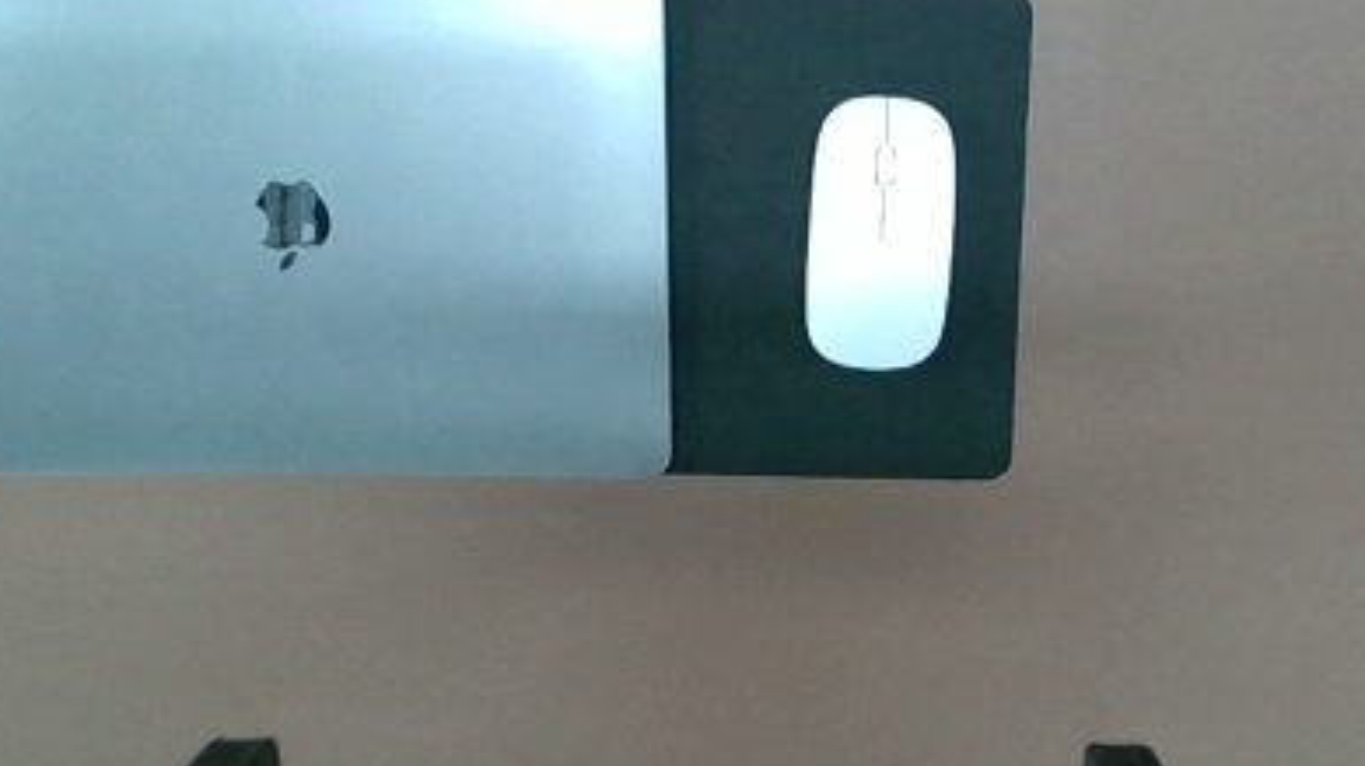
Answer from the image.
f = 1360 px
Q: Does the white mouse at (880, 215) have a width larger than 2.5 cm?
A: Yes
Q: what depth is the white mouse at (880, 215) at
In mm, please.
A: 562 mm
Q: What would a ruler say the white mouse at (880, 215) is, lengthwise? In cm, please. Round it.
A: 11 cm
